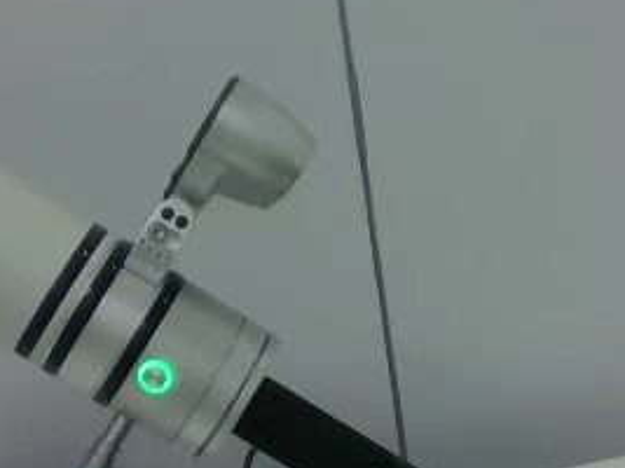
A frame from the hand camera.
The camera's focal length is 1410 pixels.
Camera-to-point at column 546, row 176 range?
Approximately 82.0 cm.
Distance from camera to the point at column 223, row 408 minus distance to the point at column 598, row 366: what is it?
Approximately -32.6 cm.
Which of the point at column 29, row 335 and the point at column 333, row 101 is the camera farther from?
The point at column 333, row 101.
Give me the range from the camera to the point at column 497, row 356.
Approximately 84.0 cm.
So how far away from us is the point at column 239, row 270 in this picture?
Approximately 80.8 cm.
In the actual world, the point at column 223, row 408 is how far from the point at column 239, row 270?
Approximately 28.8 cm.
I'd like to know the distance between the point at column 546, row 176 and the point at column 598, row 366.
Approximately 12.1 cm.
